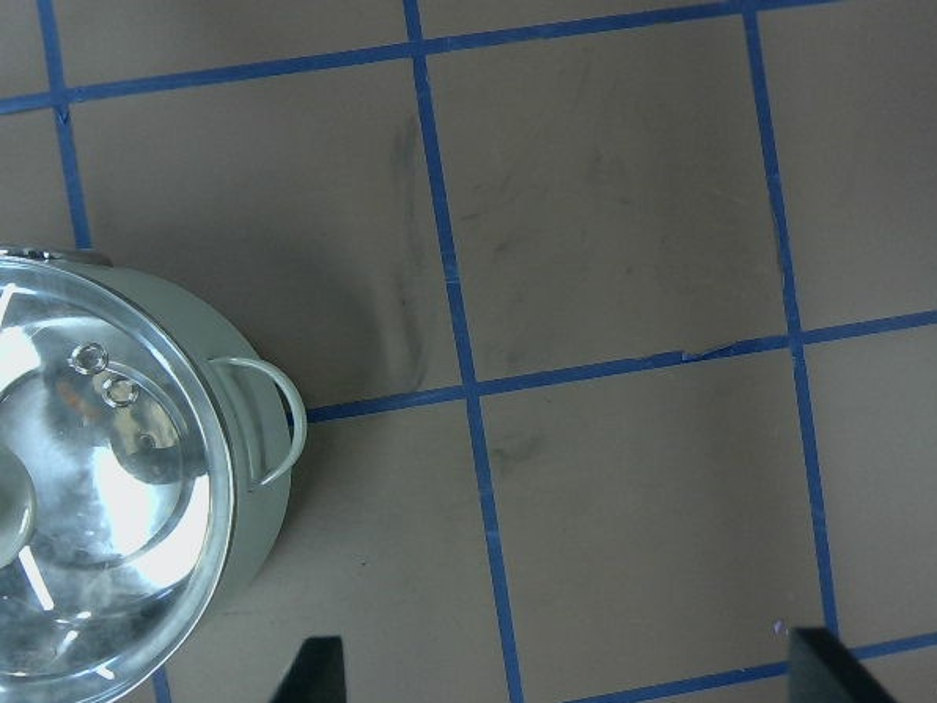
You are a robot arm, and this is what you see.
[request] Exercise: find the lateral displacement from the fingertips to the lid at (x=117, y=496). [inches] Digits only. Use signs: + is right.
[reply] -9.3
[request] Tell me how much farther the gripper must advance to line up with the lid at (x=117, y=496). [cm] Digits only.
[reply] 25.6
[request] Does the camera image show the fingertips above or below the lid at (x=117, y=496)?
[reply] below
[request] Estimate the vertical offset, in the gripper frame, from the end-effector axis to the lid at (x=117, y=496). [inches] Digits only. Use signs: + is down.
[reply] 1.3
